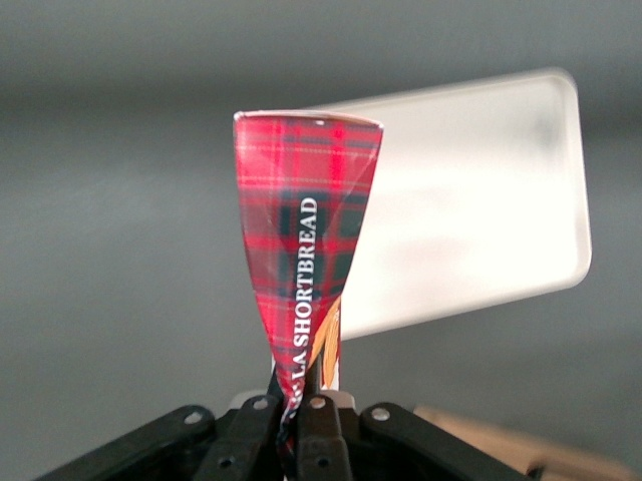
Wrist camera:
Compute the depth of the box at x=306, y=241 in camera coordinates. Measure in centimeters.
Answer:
10.7
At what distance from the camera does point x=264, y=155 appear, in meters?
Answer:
0.105
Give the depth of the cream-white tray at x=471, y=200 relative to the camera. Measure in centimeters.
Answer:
48.2
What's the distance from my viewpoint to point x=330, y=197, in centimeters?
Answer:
10.6
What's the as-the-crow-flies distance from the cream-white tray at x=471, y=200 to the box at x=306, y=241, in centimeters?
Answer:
42.3
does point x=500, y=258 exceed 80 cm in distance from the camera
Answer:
no
